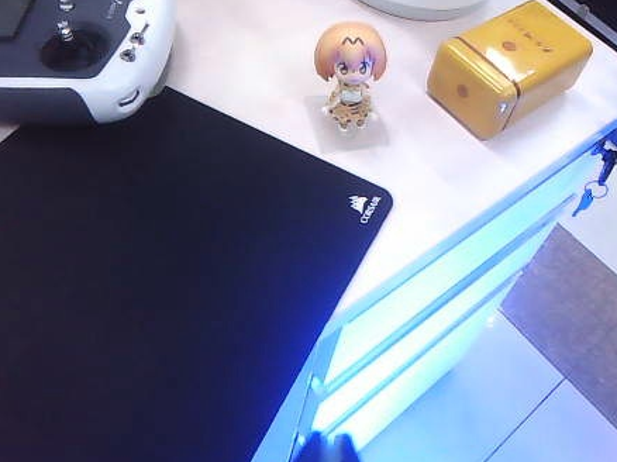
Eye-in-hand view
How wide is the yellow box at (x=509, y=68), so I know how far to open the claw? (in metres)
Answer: about 0.093 m
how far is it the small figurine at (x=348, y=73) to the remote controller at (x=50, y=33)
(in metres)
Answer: about 0.219 m
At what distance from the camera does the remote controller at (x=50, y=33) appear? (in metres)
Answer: about 0.470 m
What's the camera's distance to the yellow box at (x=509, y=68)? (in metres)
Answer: about 0.548 m
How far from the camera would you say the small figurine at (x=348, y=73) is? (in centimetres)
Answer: about 48.7 cm
